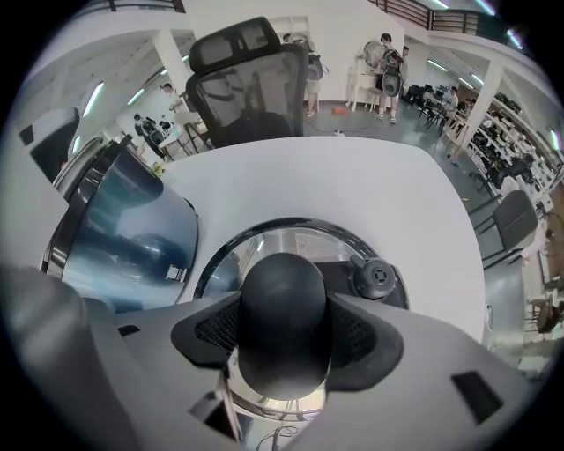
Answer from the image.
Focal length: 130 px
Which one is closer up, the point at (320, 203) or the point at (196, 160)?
The point at (320, 203) is closer to the camera.

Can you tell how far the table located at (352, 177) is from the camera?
Looks like 22.2 cm.

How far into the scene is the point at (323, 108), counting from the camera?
I'd say 210.4 cm.

